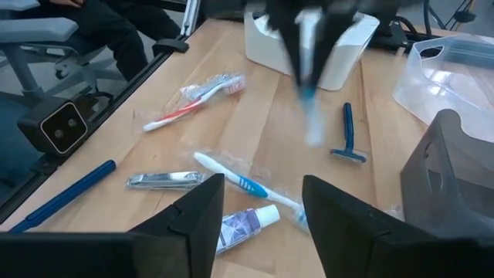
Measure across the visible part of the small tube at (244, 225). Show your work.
True size: about 2.3 cm
Edges: (237, 212), (250, 237)
Size in the image = sqrt((250 - 237)^2 + (237 - 212)^2) = 28 px
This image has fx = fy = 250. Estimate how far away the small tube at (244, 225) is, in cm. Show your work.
Distance from the camera = focal length * true size / size in the image = 250 * 2.3 / 28 = 20.5 cm
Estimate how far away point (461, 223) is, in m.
0.174
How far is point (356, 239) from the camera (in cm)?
6.4
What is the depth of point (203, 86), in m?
0.370
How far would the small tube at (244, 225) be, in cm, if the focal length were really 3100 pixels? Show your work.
Distance from the camera = focal length * true size / size in the image = 3100 * 2.3 / 28 = 254.6 cm
